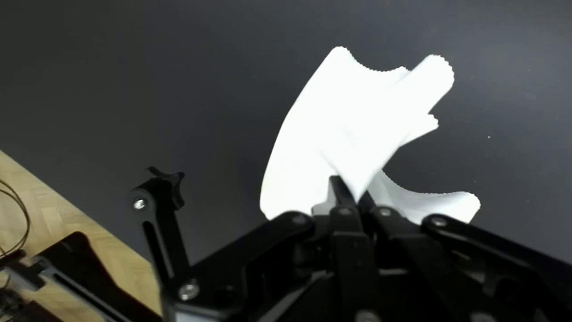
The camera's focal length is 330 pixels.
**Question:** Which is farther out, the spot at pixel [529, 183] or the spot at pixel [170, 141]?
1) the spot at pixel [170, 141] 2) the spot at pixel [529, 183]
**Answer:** 1

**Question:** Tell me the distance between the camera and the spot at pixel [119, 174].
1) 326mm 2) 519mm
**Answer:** 2

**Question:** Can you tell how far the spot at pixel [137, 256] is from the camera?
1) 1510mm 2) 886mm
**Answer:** 1

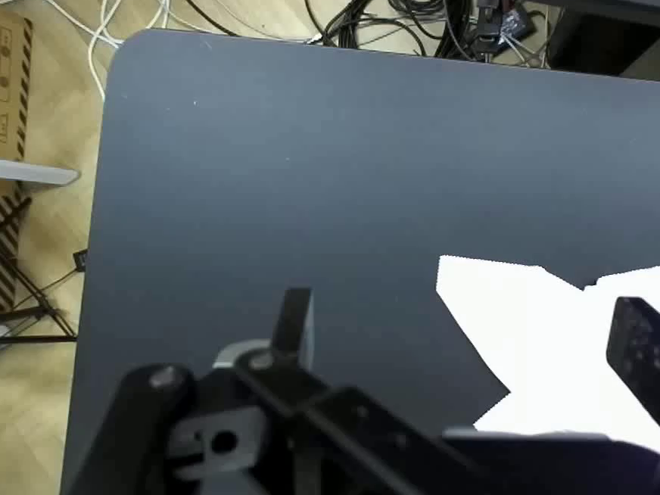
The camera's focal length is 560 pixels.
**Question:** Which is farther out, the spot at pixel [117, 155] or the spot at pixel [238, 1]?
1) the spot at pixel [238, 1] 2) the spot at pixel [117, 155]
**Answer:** 1

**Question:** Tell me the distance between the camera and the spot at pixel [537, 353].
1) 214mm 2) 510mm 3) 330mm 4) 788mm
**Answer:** 2

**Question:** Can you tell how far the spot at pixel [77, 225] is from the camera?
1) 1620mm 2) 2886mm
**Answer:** 1

